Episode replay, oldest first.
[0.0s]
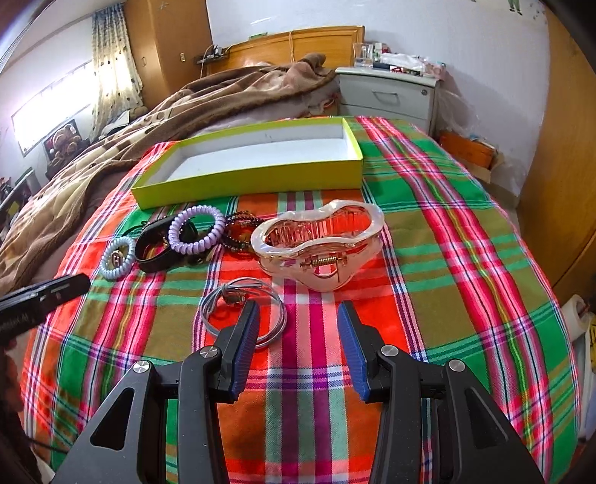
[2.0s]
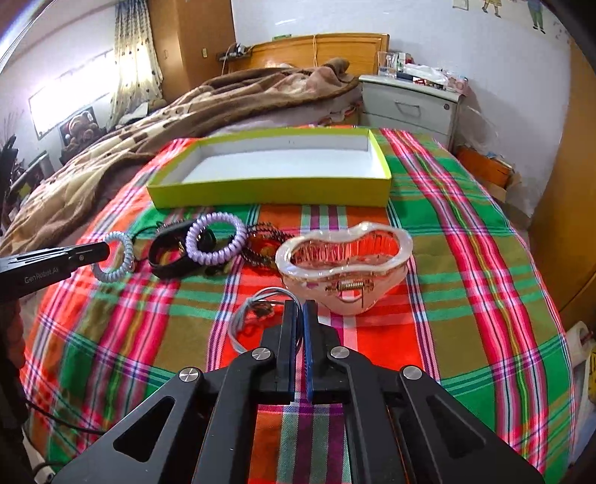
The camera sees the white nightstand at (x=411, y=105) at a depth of 68cm.
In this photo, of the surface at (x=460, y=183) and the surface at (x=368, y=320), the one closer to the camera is the surface at (x=368, y=320).
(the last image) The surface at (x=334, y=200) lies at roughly 22cm from the camera.
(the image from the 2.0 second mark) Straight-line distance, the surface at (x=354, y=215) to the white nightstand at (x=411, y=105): 77cm.
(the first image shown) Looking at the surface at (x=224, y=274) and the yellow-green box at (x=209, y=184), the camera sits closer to the surface at (x=224, y=274).
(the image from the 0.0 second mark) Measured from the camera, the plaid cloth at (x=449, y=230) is 18cm away.
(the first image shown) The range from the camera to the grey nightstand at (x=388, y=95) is 70cm.
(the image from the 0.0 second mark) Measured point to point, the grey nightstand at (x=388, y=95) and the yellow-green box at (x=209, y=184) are 82cm apart.
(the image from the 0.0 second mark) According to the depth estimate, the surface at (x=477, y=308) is 12cm from the camera.
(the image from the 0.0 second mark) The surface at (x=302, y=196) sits 23cm from the camera.
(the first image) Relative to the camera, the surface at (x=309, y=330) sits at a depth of 13cm.
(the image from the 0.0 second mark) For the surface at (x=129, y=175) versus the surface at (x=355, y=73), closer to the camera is the surface at (x=129, y=175).
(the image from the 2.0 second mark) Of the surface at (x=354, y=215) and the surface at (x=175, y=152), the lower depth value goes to the surface at (x=354, y=215).
